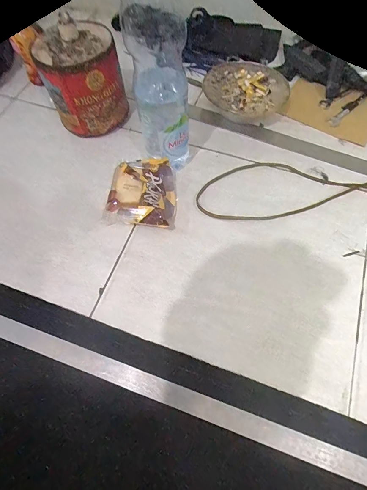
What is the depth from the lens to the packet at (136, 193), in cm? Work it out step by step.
Edge pixels: (107, 197), (177, 197)
True size across the view ≈ 13.0 cm
Apparent size = 177 − 107 = 70 px
Focal length ≈ 290 px
Distance = focal length × true size ÷ apparent size = 290 × 13.0 ÷ 70 = 53.9 cm
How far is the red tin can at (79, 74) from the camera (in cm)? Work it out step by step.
Edge pixels: (59, 12), (111, 132)
True size across the view ≈ 26.5 cm
Apparent size = √((111 − 59)² + (132 − 12)²) = 131 px
Distance = focal length × true size ÷ apparent size = 290 × 26.5 ÷ 131 = 58.7 cm
